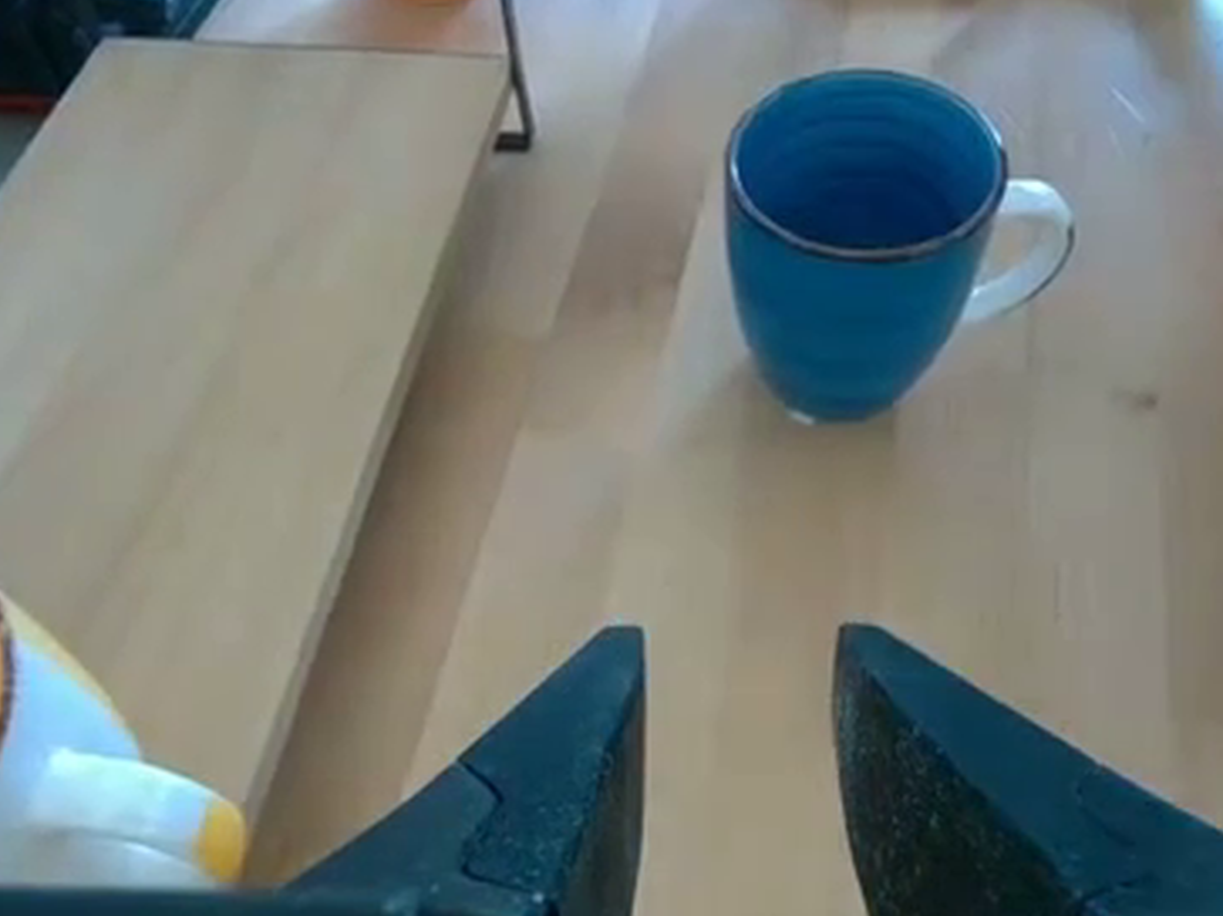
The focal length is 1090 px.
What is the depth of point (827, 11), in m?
0.556
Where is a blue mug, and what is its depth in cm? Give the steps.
Location: (874, 190)
Edge pixels: (742, 317), (993, 125)
Size in pixels = √((993 - 742)² + (317 - 125)²) = 316 px
Real size ≈ 9.9 cm
Depth = focal length × real size / size in pixels = 1090 × 9.9 / 316 = 34.1 cm
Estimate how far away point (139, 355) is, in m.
0.399
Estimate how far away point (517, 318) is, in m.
0.455
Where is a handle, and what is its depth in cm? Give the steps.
Location: (119, 799)
Edge pixels: (41, 779), (244, 843)
Size in pixels = √((244 - 41)² + (843 - 779)²) = 213 px
Real size ≈ 4.4 cm
Depth = focal length × real size / size in pixels = 1090 × 4.4 / 213 = 22.5 cm
